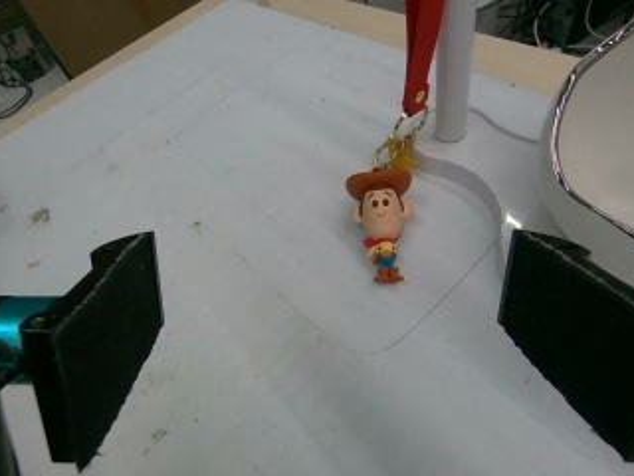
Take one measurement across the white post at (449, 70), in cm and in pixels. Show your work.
Actual size ≈ 1.9 cm
Edges: (437, 69), (471, 72)
Size in the image = sqrt((471 - 437)^2 + (72 - 69)^2) = 34 px
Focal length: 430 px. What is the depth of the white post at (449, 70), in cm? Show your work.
Depth = focal length * actual size / size in the image = 430 * 1.9 / 34 = 24.0 cm
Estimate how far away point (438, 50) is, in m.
0.249
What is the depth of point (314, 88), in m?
0.384
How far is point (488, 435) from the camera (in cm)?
18.9
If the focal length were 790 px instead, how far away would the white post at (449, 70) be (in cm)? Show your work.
Depth = focal length * actual size / size in the image = 790 * 1.9 / 34 = 44.1 cm
